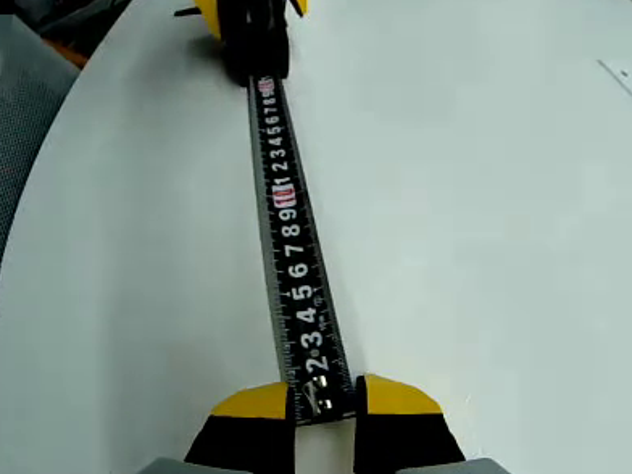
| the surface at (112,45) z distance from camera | 319 millimetres. |
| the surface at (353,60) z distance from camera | 233 millimetres. |
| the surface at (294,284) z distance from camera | 143 millimetres. |
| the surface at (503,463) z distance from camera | 104 millimetres. |
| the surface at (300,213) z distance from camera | 162 millimetres. |
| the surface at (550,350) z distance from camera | 124 millimetres. |
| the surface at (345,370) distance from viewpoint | 122 millimetres. |
